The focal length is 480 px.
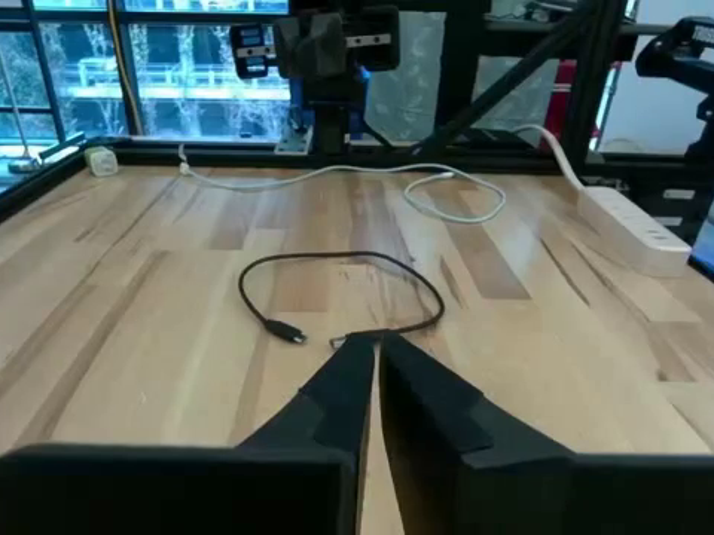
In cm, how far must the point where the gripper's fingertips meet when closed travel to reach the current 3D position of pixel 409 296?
32.0

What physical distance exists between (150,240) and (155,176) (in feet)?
0.783

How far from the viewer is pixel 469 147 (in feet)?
2.676

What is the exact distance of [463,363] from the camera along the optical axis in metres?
0.349

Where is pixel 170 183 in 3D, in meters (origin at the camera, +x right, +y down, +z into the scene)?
(-0.265, -0.119, 0.667)

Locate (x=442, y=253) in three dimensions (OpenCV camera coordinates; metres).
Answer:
(0.088, -0.015, 0.509)

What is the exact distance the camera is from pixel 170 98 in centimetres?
285.9

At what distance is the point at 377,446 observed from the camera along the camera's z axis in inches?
10.99

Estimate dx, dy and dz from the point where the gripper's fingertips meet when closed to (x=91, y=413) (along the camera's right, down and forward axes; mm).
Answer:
(-167, 70, 175)

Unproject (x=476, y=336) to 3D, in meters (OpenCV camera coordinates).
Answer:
(0.092, 0.054, 0.378)

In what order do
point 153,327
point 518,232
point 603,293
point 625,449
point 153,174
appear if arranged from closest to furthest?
point 625,449, point 153,327, point 603,293, point 518,232, point 153,174

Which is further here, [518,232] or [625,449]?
[518,232]

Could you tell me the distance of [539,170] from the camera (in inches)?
30.76

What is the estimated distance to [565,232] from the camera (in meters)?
0.575

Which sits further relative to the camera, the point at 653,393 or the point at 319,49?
the point at 319,49

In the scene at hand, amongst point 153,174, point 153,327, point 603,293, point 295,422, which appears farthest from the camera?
point 153,174

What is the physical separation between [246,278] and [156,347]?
116mm

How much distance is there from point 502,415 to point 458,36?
103.4cm

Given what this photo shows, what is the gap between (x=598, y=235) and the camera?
22.44 inches

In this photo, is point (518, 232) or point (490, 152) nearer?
point (518, 232)

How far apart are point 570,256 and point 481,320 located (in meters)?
0.178

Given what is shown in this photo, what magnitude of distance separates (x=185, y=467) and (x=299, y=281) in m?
0.408

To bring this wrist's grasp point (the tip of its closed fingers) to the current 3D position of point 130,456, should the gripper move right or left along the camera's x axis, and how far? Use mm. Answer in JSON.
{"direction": "left", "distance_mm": 20}

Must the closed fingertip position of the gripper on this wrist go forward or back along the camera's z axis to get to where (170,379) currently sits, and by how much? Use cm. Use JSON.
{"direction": "forward", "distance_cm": 20.5}

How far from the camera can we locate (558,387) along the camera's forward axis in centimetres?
33.2

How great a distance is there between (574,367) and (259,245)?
1.030ft

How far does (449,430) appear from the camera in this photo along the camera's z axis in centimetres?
6.3
